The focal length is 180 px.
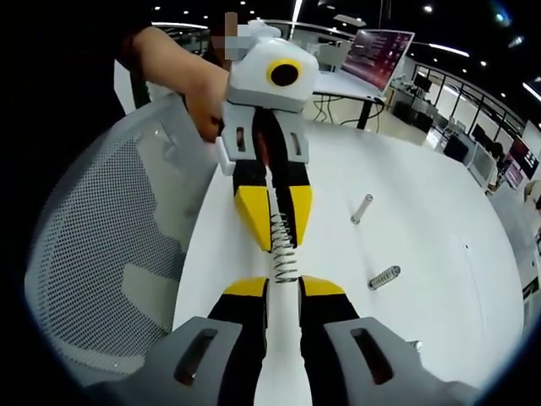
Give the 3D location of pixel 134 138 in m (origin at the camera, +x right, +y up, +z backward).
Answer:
(-0.193, 0.084, -0.173)

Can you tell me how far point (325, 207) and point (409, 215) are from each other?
19.4 cm

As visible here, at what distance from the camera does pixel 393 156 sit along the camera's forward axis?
461mm

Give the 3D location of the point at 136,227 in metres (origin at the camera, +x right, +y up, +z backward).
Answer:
(-0.179, -0.035, -0.173)

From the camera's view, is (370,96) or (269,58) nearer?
(269,58)

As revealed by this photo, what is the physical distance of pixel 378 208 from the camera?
0.995ft

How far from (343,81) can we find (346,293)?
581mm

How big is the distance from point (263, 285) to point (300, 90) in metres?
0.151

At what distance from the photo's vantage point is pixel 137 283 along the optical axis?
155mm

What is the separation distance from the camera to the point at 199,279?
192 mm

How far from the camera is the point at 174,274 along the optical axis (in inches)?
8.44

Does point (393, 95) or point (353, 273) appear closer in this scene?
point (353, 273)

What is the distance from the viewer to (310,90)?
13.8 cm

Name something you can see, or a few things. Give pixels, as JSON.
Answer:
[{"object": "grey mesh chair", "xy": [111, 255]}]

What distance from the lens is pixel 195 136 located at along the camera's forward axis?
29.4cm

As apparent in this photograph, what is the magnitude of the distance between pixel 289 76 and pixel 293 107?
41 mm

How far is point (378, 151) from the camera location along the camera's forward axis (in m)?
0.464

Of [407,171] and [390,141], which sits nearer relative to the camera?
[407,171]
